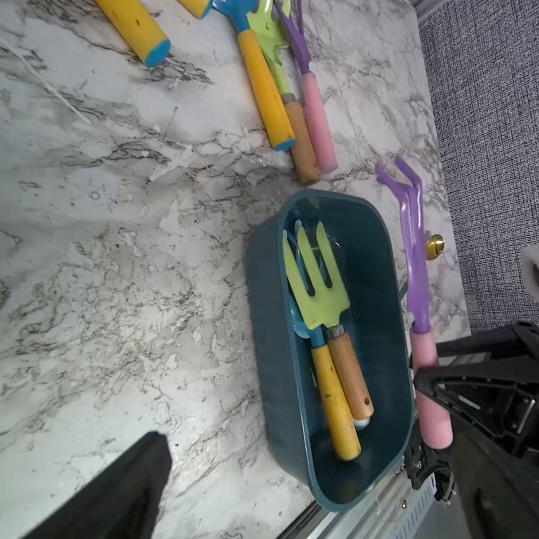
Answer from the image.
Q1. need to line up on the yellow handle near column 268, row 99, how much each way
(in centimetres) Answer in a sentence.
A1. Adjust 3.6 centimetres to the left and 9.8 centimetres up.

